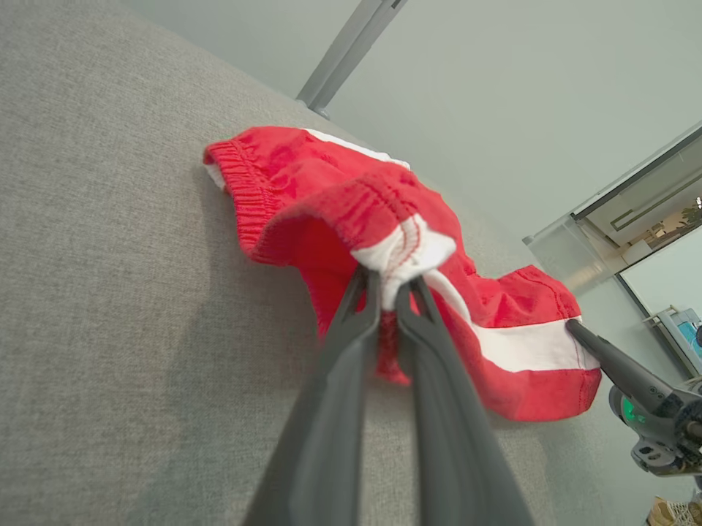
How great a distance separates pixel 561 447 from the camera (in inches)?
12.84

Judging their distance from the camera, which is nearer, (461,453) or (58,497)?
(461,453)

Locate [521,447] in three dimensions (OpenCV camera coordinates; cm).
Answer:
(13.5, 14.8, 27.8)

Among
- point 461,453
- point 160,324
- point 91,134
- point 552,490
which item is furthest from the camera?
point 552,490

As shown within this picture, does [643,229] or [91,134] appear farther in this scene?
[643,229]

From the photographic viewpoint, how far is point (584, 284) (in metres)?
2.603

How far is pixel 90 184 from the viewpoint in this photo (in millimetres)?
162

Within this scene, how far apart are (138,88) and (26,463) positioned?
0.202 metres

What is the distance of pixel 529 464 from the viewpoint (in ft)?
0.902

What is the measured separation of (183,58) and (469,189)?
2.794 ft

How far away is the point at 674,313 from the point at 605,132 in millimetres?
2774

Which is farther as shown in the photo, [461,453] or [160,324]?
[160,324]

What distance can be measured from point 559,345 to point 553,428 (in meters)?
0.120

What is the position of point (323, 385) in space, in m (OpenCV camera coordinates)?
(-0.005, 0.023, 0.067)

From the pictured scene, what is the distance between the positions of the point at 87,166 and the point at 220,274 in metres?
0.077

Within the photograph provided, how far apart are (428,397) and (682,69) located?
1.156 meters

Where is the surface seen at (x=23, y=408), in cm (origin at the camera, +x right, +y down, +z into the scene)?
(-10.1, 4.5, 11.2)

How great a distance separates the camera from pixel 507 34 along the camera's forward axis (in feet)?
2.133

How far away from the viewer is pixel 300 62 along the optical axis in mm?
618

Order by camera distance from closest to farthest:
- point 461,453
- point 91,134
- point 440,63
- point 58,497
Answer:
point 461,453
point 58,497
point 91,134
point 440,63

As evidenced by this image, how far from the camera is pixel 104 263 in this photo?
0.488ft

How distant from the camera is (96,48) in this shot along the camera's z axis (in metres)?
0.213

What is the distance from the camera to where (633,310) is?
290.2 cm
